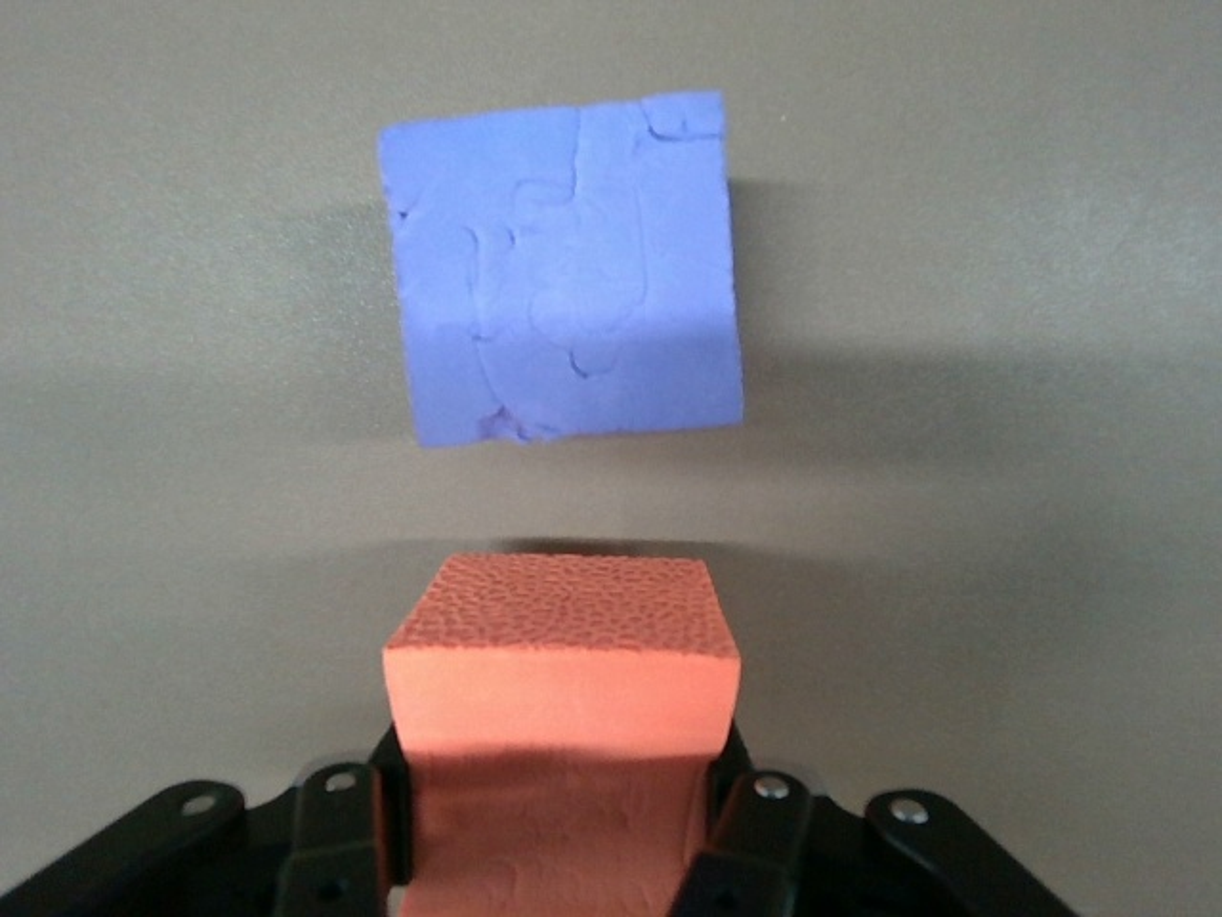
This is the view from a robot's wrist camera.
For my lab report, what is the width of the purple-blue cube? A rough figure will do.
Answer:
6 centimetres.
Measure how far the orange block at (564, 660) and the purple-blue cube at (560, 270) are from each other. A rough figure will do.
Answer:
7 centimetres.
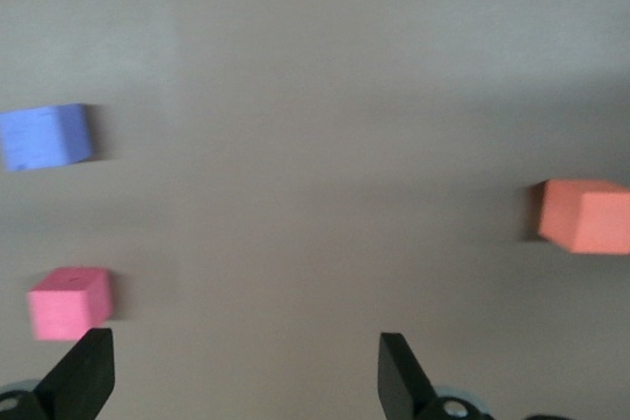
For my lab report, what is the width of the pinkish-red block at (72, 303)? A rough figure will do.
Answer:
9 centimetres.
Measure how far the purple-blue block at (42, 135) and the orange block at (587, 216) are from each other. A rough figure will do.
Answer:
54 centimetres.
